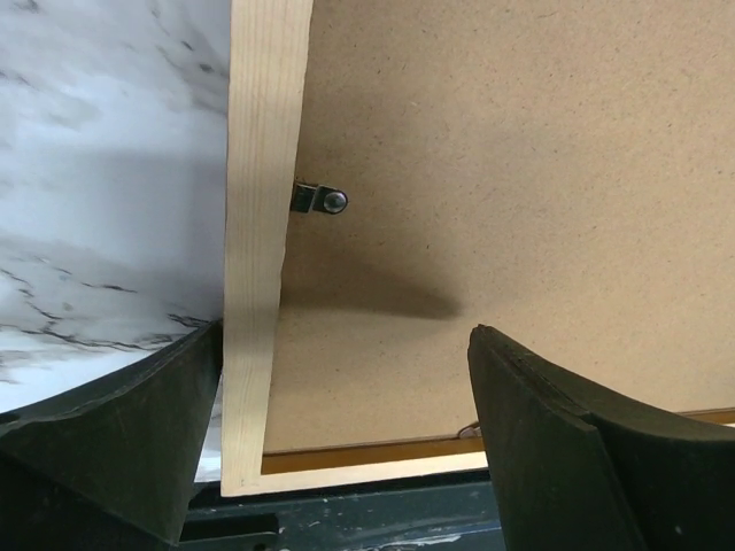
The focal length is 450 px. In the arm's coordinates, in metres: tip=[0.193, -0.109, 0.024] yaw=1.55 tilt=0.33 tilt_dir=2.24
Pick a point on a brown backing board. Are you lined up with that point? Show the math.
Brown backing board: at (530, 154)
Where the gripper would land: (347, 324)
Offset right in the picture ≈ 0.058 m
Offset up in the picture ≈ 0.054 m
Picture right, in the arm's axes = (cos(yaw), sin(yaw)) = (cos(1.55), sin(1.55)) = (0.021, 1.000)
Picture up, in the arm's axes = (-sin(yaw), cos(yaw)) = (-1.000, 0.021)
Move = offset right · picture right + offset up · picture up = 0.058 · (0.021, 1.000) + 0.054 · (-1.000, 0.021) = (-0.053, 0.059) m
Goal = tip + move = (0.193, -0.109) + (-0.053, 0.059) = (0.140, -0.050) m
Distance to move = √((-0.053)² + 0.059²) = 0.079 m
Lined up (within 0.02 m)? 0.079 ≥ 0.02, so no
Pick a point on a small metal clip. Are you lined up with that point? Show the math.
Small metal clip: at (310, 198)
Where the gripper would land: (347, 324)
Offset right in the picture ≈ -0.008 m
Offset up in the picture ≈ 0.049 m
Picture right, in the arm's axes = (cos(yaw), sin(yaw)) = (cos(1.55), sin(1.55)) = (0.021, 1.000)
Picture up, in the arm's axes = (-sin(yaw), cos(yaw)) = (-1.000, 0.021)
Move = offset right · picture right + offset up · picture up = -0.008 · (0.021, 1.000) + 0.049 · (-1.000, 0.021) = (-0.049, -0.007) m
Goal = tip + move = (0.193, -0.109) + (-0.049, -0.007) = (0.144, -0.116) m
Distance to move = √((-0.049)² + (-0.007)²) = 0.049 m
Lined up (within 0.02 m)? 0.049 ≥ 0.02, so no
